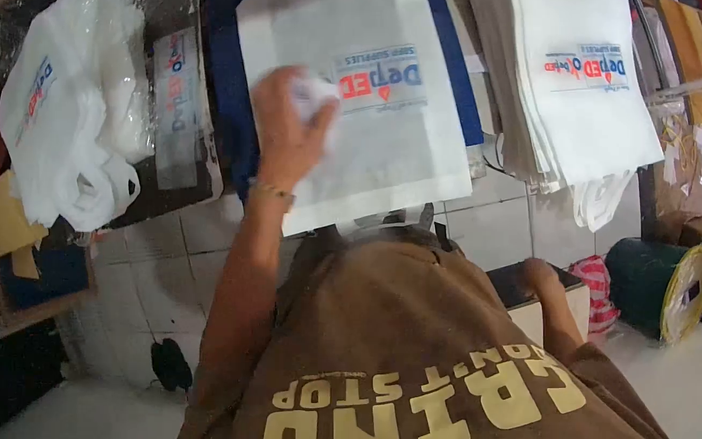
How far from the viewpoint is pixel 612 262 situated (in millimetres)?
1186

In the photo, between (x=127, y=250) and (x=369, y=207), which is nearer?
(x=369, y=207)

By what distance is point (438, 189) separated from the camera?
0.466m

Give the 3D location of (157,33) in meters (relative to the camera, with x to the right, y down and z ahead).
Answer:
(-0.428, -0.388, 0.541)

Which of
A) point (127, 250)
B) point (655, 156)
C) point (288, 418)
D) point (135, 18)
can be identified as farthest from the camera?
point (127, 250)

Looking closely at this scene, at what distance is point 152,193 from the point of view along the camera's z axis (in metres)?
0.592

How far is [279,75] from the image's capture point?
0.378 m

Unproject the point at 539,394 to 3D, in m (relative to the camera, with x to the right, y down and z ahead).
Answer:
(0.139, 0.136, 0.196)

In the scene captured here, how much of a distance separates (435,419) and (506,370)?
0.244 ft

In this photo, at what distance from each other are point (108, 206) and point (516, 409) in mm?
625

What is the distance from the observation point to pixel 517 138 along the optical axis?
51.9 cm

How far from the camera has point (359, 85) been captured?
44.5cm

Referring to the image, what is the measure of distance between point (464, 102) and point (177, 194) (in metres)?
0.549

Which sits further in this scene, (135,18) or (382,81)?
(135,18)

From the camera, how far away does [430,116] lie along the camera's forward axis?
0.447 meters

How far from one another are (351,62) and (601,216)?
1.866 feet

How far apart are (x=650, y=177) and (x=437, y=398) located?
6.026 ft

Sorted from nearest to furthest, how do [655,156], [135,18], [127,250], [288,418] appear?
[288,418]
[655,156]
[135,18]
[127,250]

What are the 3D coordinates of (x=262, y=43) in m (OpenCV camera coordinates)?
(-0.135, -0.258, 0.431)

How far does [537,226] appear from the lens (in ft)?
4.353

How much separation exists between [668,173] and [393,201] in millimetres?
1936

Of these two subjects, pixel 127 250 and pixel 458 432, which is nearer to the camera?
pixel 458 432

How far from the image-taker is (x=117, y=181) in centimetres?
52.1
